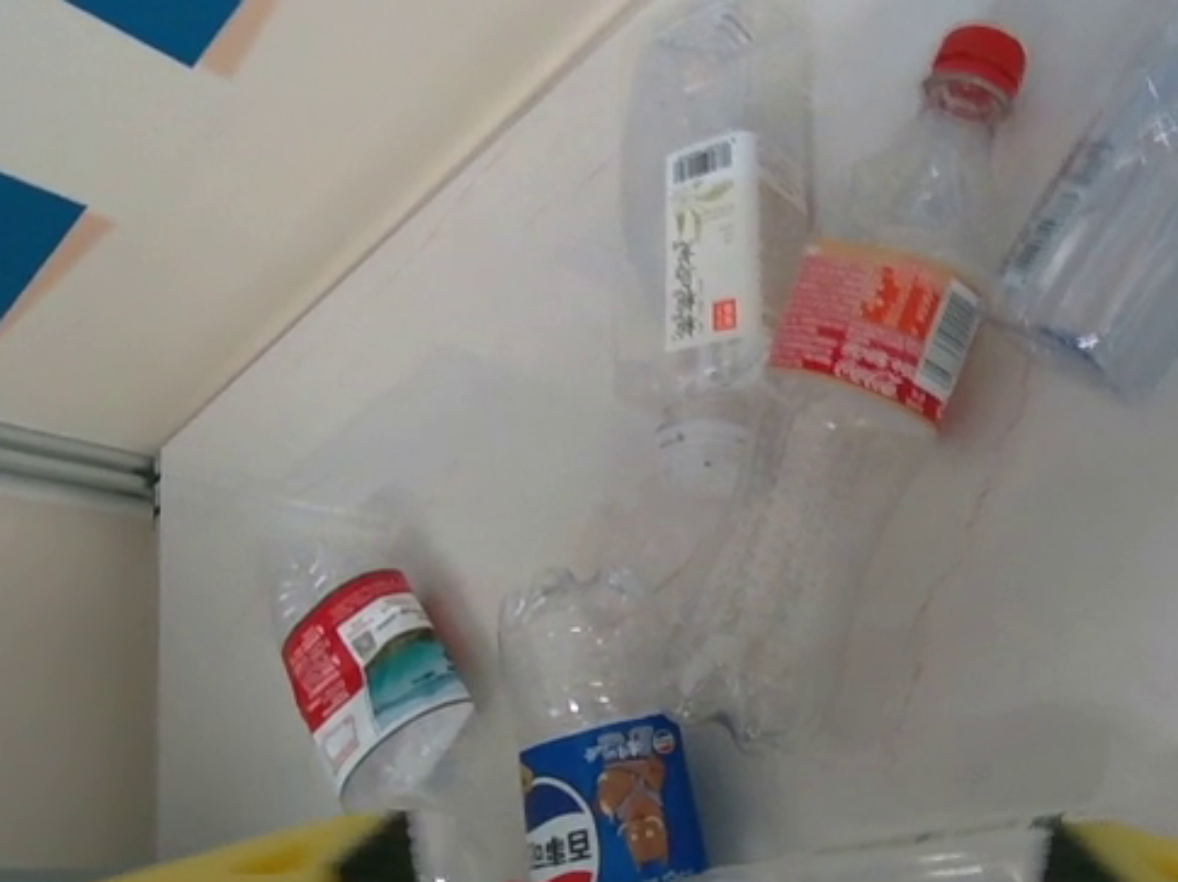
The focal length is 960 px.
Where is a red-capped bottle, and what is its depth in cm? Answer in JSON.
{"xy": [880, 343], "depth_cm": 28.6}
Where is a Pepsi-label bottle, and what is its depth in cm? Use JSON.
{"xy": [603, 803], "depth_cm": 33.2}
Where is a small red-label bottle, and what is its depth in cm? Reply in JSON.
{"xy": [370, 674], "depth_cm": 43.7}
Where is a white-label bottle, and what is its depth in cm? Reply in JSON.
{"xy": [722, 234], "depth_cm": 34.2}
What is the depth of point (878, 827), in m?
0.316
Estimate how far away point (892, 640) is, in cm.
32.5
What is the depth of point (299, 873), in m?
0.076
